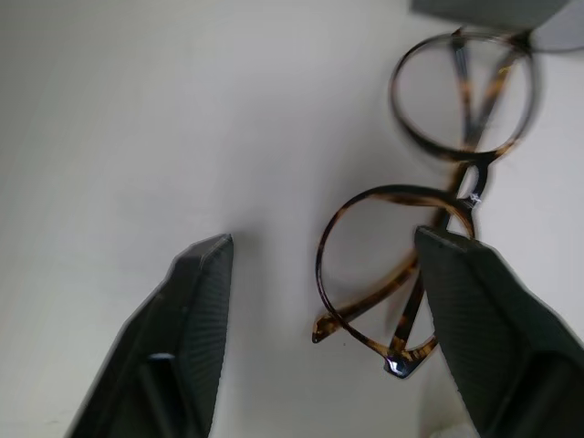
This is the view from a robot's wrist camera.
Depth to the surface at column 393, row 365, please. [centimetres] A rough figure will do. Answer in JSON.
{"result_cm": 11}

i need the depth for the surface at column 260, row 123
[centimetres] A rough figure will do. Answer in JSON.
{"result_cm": 12}

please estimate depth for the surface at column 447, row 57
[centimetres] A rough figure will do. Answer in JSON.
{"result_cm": 13}

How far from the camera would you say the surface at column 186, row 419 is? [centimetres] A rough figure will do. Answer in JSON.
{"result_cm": 7}

